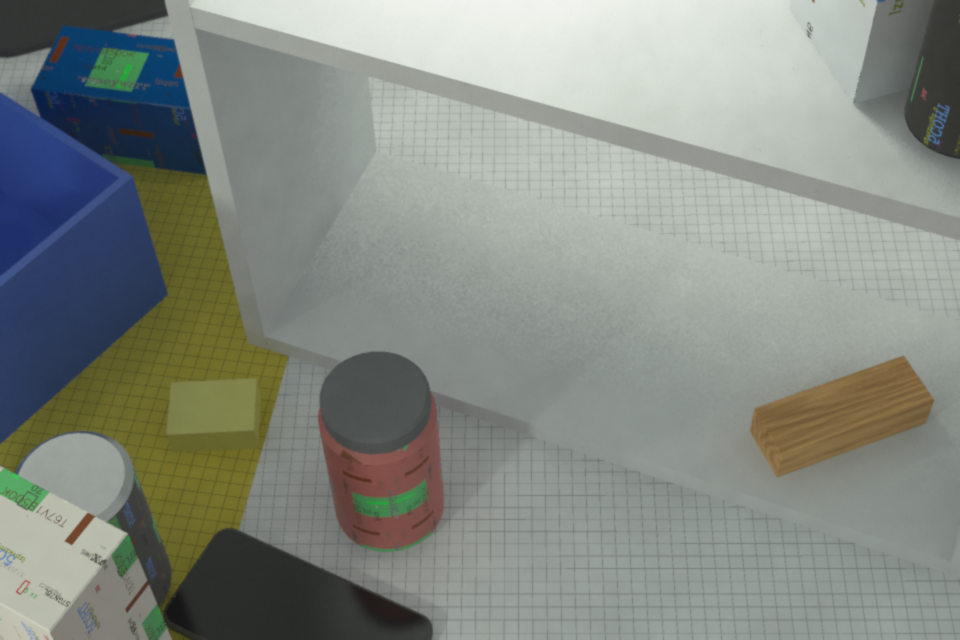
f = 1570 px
[request] Of the two, the jar and the block at x=214, y=415, which one is farther back?
[reply] The block is further away.
[request] width of the jar, in mm? Roughly is fine.
[reply] It's about 64 mm across.
[request] How wide is the block at x=214, y=415, for grasping purposes, in mm? Roughly is fine.
[reply] My estimate is 57 mm.
[request] Tell me how far into the scene the phone sits, measured from the camera. [mm] Roughly is fine.
[reply] Maybe 924 mm.
